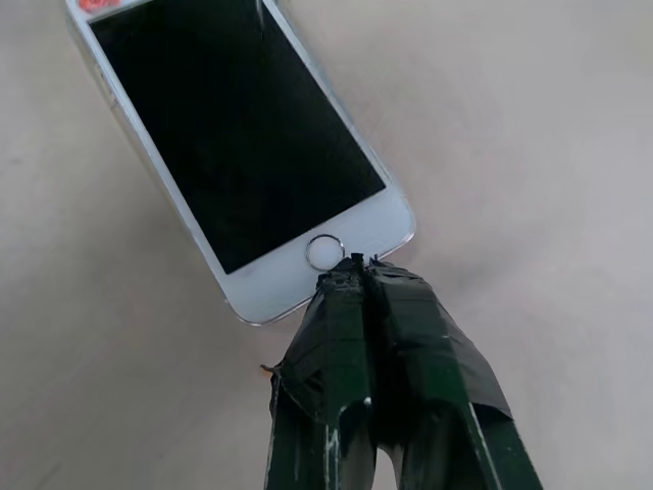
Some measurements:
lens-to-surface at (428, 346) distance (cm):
6.2
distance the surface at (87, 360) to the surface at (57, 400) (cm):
1.2
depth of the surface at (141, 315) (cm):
11.0
